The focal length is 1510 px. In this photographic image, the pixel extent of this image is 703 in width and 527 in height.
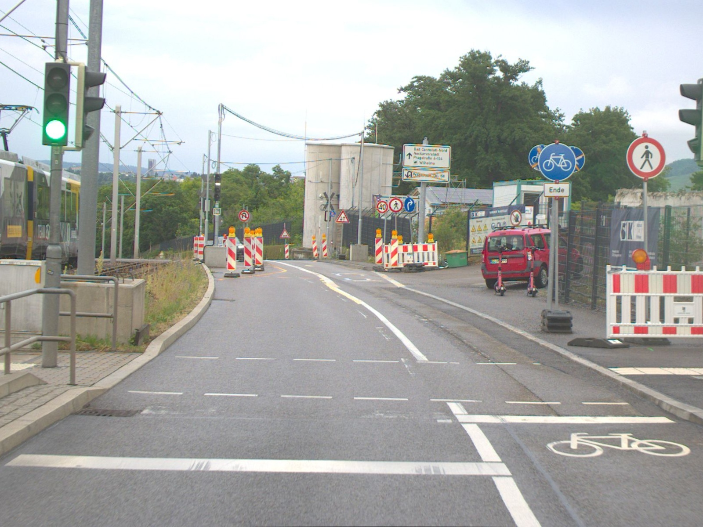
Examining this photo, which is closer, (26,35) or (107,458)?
(107,458)

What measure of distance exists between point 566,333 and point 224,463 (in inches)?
546

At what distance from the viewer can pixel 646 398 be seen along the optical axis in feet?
47.3

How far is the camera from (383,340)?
21457 millimetres

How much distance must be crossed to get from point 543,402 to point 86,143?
18.0 feet

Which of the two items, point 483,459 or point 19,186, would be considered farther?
point 19,186

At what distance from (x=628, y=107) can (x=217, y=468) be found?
1278 centimetres

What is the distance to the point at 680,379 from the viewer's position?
621 inches

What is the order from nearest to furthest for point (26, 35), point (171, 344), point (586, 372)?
point (586, 372) < point (171, 344) < point (26, 35)

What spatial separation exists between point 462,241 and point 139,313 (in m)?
48.4

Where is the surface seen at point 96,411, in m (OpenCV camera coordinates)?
(-2.12, 1.22, 12.58)

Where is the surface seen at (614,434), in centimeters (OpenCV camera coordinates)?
(204, 132, 1166)

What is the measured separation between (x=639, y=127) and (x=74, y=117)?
8922mm

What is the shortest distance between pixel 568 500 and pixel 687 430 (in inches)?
139

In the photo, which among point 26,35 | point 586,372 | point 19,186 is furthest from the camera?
point 19,186

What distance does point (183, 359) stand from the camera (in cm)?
1770

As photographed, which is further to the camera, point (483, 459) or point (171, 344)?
point (171, 344)

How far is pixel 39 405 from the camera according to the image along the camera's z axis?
1202cm

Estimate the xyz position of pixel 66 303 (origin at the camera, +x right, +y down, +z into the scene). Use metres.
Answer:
(-3.01, 0.42, 15.96)

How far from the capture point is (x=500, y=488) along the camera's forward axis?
9.14m

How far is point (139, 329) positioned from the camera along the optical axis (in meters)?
18.9

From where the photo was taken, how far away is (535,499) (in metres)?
8.79

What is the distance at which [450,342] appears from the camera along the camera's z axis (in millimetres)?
21349
